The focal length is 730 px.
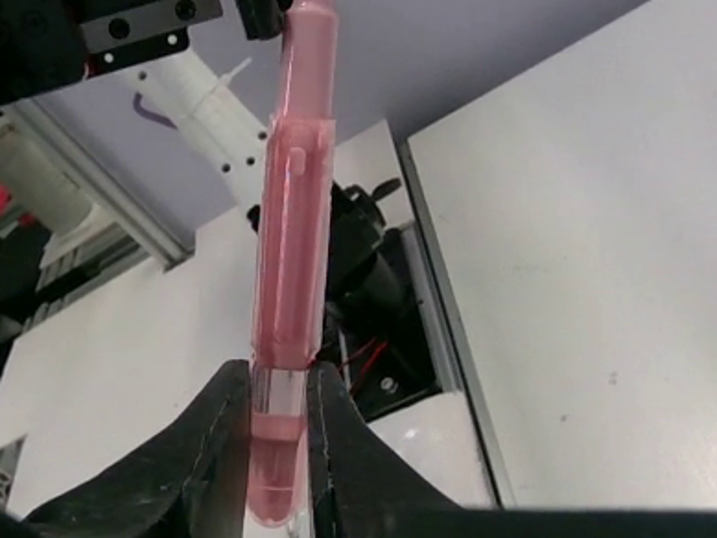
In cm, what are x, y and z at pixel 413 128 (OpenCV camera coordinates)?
(6.2, -16.1, 83.6)

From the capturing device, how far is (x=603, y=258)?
21.20 inches

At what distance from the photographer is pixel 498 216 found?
0.628m

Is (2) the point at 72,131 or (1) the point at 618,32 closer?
(1) the point at 618,32

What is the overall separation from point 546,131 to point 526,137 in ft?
0.063

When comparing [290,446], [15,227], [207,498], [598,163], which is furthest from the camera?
[15,227]

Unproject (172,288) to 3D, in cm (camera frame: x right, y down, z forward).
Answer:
(-21.9, 2.3, 83.8)

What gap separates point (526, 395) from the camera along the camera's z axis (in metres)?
0.495

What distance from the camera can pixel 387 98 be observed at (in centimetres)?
81.1

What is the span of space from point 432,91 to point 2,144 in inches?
25.36

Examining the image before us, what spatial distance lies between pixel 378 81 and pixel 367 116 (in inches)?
1.68

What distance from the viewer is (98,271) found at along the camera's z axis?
1010 millimetres

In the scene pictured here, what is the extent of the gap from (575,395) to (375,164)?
37.6cm

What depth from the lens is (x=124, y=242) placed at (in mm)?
1004

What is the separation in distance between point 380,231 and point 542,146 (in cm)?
21.1

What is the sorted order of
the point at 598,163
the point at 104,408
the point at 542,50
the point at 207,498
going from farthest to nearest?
1. the point at 542,50
2. the point at 104,408
3. the point at 598,163
4. the point at 207,498

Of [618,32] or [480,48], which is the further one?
[480,48]

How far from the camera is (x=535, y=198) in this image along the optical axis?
0.620m

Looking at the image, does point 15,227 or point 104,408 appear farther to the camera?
point 15,227

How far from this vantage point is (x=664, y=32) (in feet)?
2.223

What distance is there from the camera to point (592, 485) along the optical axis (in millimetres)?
429

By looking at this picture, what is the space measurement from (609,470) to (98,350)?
1.996 feet

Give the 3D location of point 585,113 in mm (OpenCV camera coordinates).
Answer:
(200, -138, 660)
